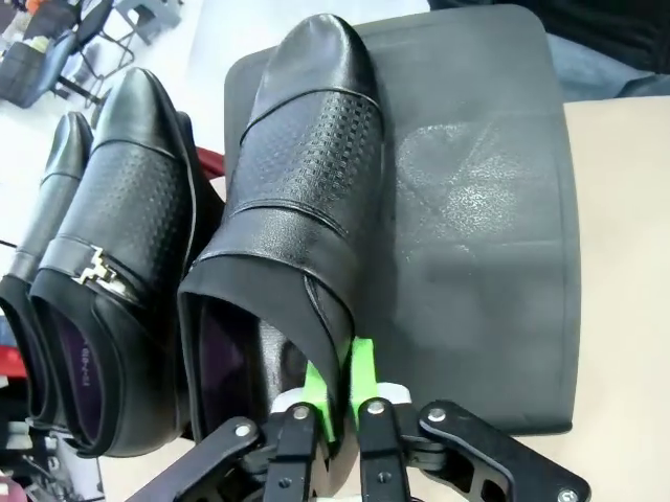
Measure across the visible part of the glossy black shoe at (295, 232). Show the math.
True size ≈ 5.5 cm
Edges: (223, 220), (363, 245)
Apparent size = √((363 − 223)² + (245 − 220)²) = 142 px
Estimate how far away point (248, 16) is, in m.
1.741
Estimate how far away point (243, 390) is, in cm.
14.9
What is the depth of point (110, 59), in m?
2.297
